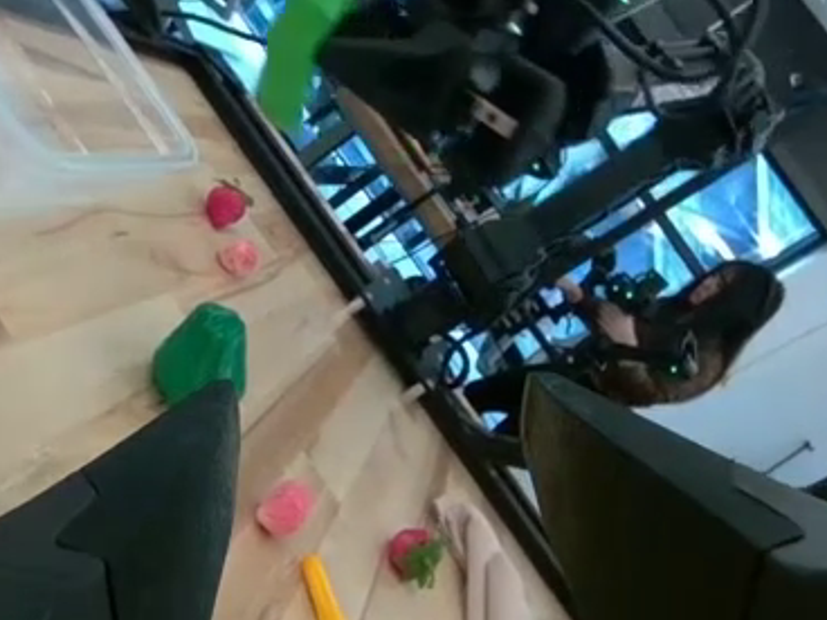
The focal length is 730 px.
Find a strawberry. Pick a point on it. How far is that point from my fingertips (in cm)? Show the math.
Where the fingertips would meet: pixel (377, 409), depth ≈ 11.0 cm
Strawberry: pixel (416, 551), depth ≈ 48.2 cm
Forward = object depth - fingertip depth = 48.2 - 11.0 = 37.2 cm
Right of the fingertips ≈ 6.1 cm
Down from the fingertips ≈ 16.0 cm
Straight-line distance = sqrt(forward^2 + right^2 + down^2) = sqrt(37.2^2 + 6.1^2 + 16.0^2) = 41.0 cm
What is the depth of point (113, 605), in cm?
5.8
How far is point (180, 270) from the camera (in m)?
0.484
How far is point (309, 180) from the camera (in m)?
0.852
